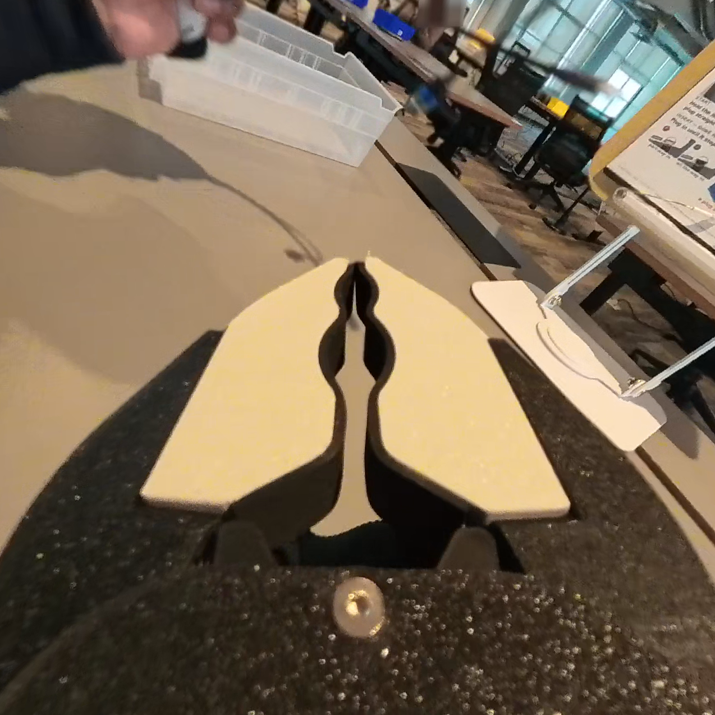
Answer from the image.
If you stretched a string from the spot at pixel (671, 488) straight to the spot at pixel (105, 479), how long would it be, in centimetres? Just the number.
50.2
Can you estimate how far the spot at pixel (654, 246) is from the spot at pixel (250, 181), in centimetres? Just the number.
170.1
Depth estimate for the spot at pixel (671, 488), please. Answer in centimetres. Just the number.
44.1
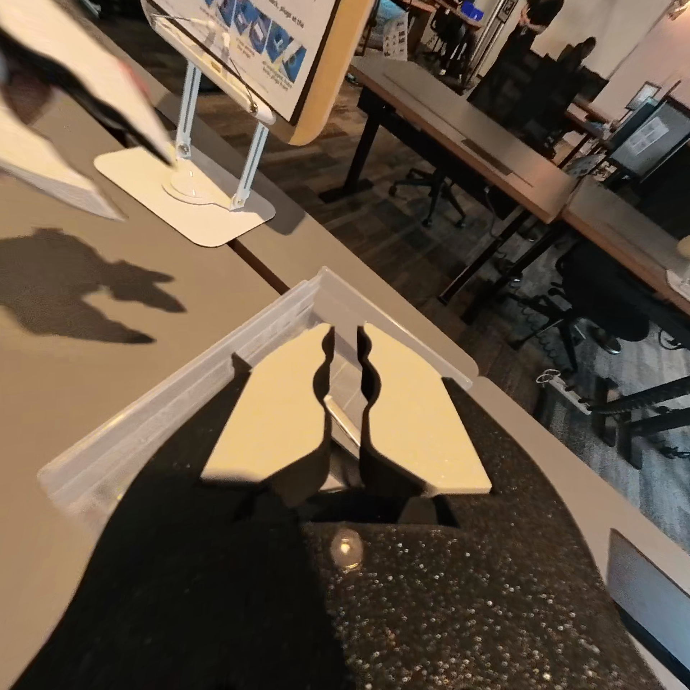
If you stretched a string from the spot at pixel (42, 553) straight to the spot at pixel (611, 185), how long would it be, in centimetres? Just the number.
299.2
Can you estimate how far the spot at pixel (564, 44) is from the spot at pixel (601, 261), in centimetres? Just the number.
654.0
Depth estimate for the spot at pixel (601, 261), please. Answer in centimetres. Just the number.
120.1
